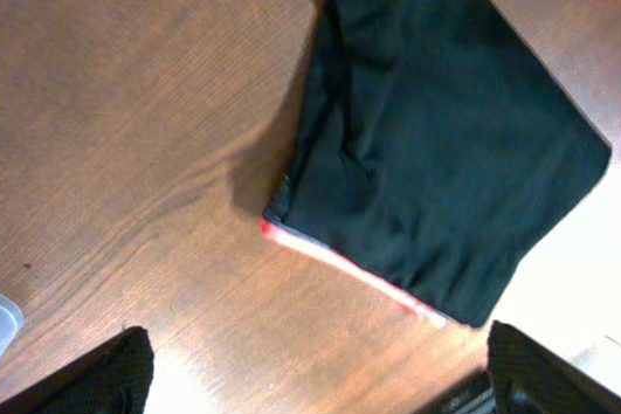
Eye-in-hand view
* **sideways offset of the black garment near <453, 156> from fingertips:** Right: 102 mm
* **the black garment near <453, 156> offset from the jaw tips along pointing direction:** 185 mm
